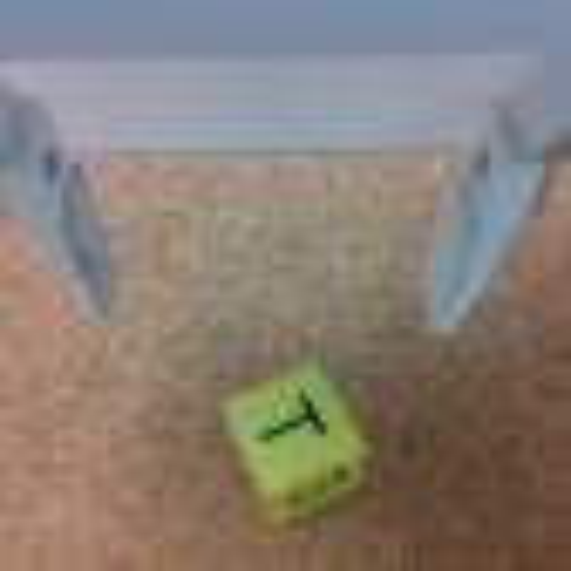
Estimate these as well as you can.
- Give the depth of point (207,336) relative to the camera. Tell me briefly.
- Approximately 27.4 cm.
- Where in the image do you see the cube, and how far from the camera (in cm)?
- (295,438), 21.9 cm
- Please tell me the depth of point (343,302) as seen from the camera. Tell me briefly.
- Somewhere near 28.2 cm.
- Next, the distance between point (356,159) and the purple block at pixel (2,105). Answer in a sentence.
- I don't see any purple block in this image.
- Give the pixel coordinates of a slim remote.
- I don't see the slim remote anywhere in the frame.
